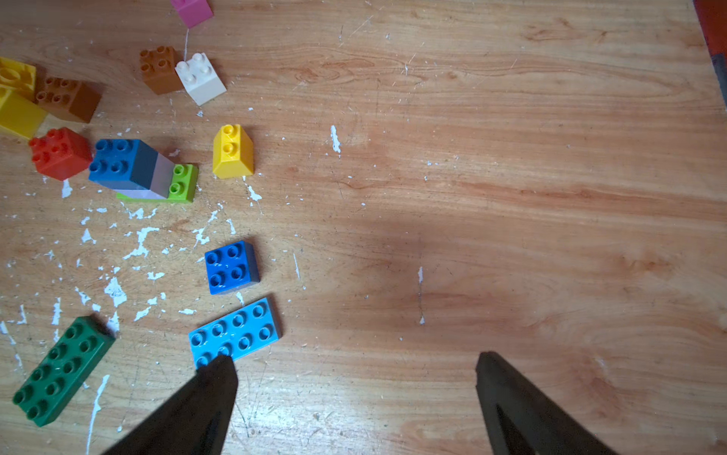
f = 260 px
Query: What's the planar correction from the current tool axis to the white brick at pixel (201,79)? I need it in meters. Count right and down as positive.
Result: (-0.149, -0.092)
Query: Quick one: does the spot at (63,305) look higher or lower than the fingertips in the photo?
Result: higher
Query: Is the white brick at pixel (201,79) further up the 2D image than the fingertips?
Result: yes
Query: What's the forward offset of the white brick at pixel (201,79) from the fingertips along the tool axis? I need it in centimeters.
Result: 20.9
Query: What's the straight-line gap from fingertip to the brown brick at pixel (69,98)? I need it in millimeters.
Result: 347
